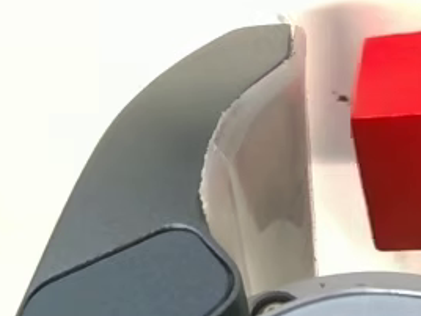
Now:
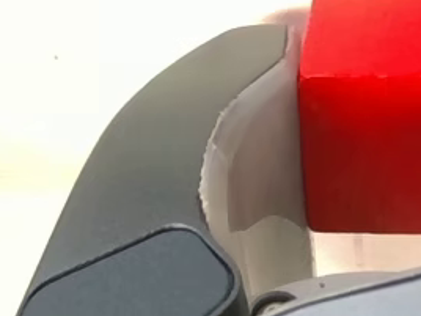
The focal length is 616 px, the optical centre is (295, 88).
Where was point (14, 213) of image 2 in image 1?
hidden
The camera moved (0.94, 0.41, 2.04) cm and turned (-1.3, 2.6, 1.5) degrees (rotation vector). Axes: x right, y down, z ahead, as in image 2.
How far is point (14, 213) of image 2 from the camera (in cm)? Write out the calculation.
Same point in image 1: hidden, so can't triangulate
Estimated depth ≈ 19.3 cm
